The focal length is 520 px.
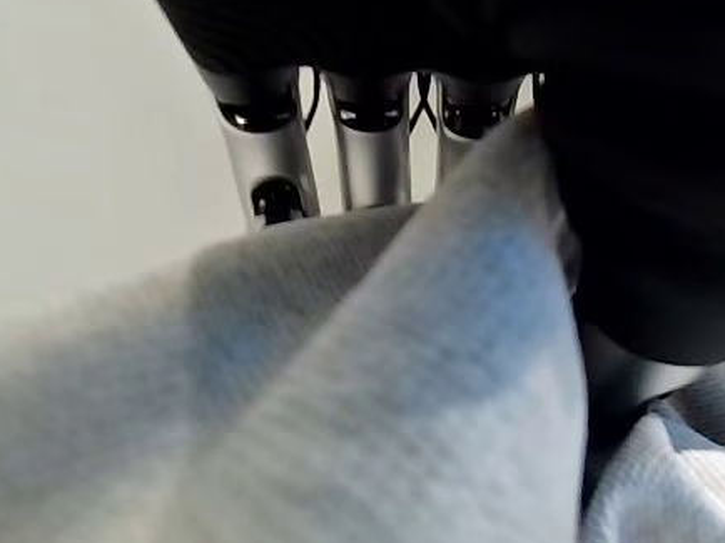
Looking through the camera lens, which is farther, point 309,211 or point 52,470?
point 309,211

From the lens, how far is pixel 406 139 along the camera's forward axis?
0.427 ft

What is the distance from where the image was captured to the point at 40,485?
0.09 m

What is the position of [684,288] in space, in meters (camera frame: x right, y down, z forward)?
(0.046, 0.002, 0.071)

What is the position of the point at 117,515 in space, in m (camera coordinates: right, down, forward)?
(-0.040, 0.041, 0.089)

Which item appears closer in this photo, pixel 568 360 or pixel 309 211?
pixel 568 360

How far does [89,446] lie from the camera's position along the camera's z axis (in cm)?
9.3

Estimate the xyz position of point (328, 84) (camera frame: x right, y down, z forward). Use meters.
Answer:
(-0.007, -0.039, 0.117)

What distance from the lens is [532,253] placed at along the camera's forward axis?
0.08 meters

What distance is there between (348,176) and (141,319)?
0.06 m

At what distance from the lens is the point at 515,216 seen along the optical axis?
2.99 inches

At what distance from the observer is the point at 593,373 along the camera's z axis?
8.9 cm

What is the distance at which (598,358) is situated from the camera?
8.8 centimetres

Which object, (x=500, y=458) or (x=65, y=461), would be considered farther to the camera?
(x=65, y=461)

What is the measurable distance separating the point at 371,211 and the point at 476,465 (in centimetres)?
5.3

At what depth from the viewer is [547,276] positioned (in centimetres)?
7.6

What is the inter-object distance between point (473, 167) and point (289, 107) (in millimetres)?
47

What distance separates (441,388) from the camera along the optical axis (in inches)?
2.66

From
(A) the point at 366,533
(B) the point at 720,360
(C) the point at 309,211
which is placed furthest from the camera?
(C) the point at 309,211

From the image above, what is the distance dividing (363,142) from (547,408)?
0.08 metres

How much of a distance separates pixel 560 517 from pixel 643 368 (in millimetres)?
32

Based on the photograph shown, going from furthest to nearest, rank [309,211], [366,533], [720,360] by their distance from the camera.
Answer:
[309,211]
[720,360]
[366,533]

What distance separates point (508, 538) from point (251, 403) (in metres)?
0.05
